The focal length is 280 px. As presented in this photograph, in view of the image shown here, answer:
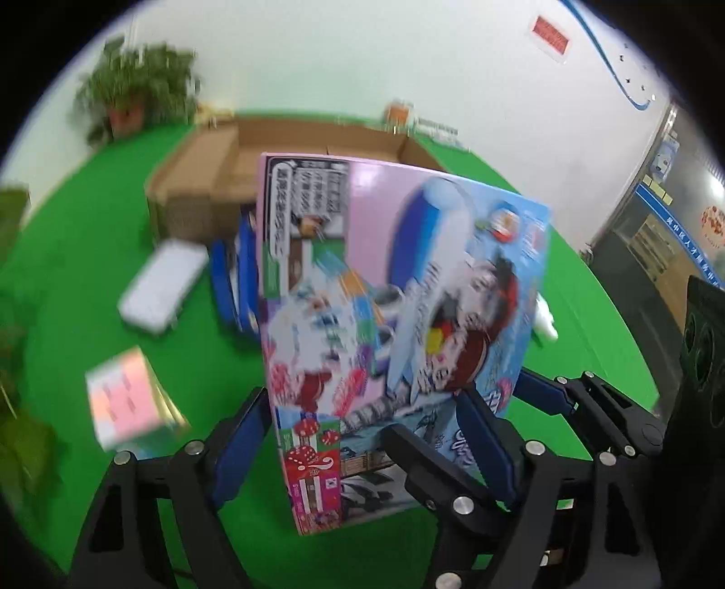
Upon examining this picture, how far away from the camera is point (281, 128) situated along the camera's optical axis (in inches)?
18.60

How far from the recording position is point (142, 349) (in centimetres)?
20.4

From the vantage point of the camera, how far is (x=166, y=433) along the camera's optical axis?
0.149m

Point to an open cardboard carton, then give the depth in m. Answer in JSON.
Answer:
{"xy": [198, 167], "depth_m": 0.299}

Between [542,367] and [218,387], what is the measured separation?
0.371 m

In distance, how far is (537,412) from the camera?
0.262 meters

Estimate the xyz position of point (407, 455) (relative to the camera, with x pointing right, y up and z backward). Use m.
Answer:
(0.015, -0.051, -0.089)

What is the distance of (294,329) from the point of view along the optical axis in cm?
8.8

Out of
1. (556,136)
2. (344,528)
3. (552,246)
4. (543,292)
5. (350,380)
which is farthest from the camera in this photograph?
(556,136)

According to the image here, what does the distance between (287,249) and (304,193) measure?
1.7cm

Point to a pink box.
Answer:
(127,399)

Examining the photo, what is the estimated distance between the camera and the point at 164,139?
52.5 cm

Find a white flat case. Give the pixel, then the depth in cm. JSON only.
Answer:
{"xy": [159, 286], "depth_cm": 22.8}

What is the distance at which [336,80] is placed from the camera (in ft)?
2.412

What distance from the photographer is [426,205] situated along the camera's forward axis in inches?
3.44

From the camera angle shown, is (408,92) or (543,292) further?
(408,92)

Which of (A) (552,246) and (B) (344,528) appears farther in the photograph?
(A) (552,246)

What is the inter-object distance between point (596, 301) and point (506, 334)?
1.866ft

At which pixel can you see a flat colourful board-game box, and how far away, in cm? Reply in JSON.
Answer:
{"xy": [390, 326], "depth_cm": 9.8}

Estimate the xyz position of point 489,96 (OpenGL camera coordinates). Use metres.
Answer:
(0.525, 0.898, -0.826)

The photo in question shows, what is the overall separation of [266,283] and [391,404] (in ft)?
0.222
